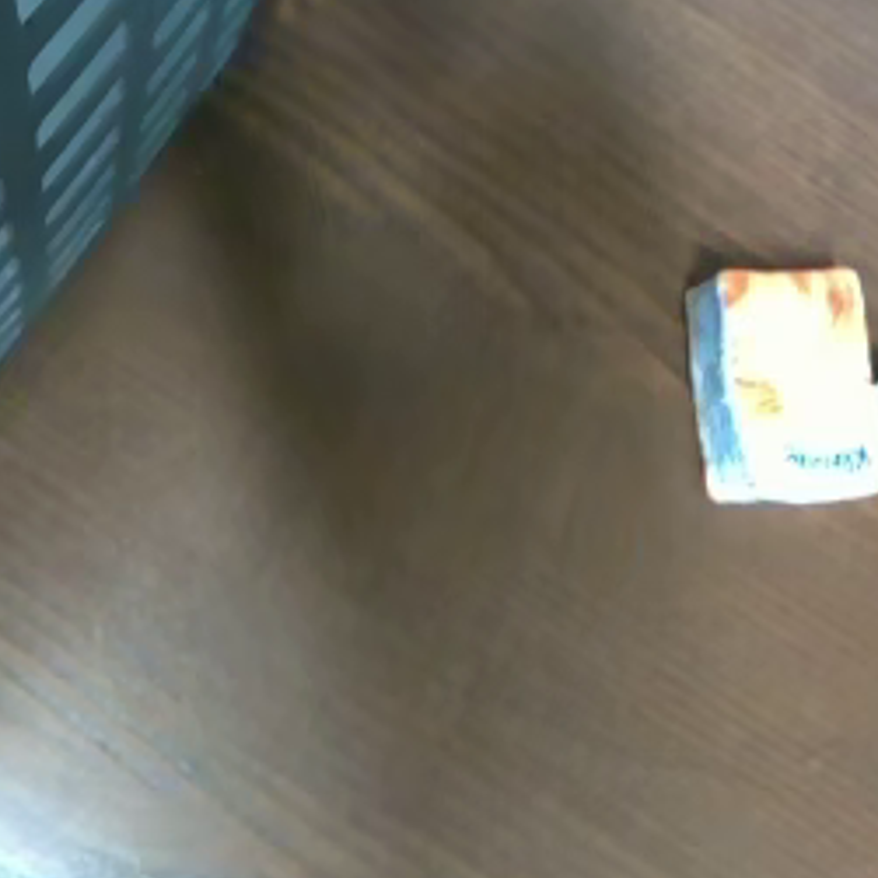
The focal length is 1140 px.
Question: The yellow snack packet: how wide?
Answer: 56 mm.

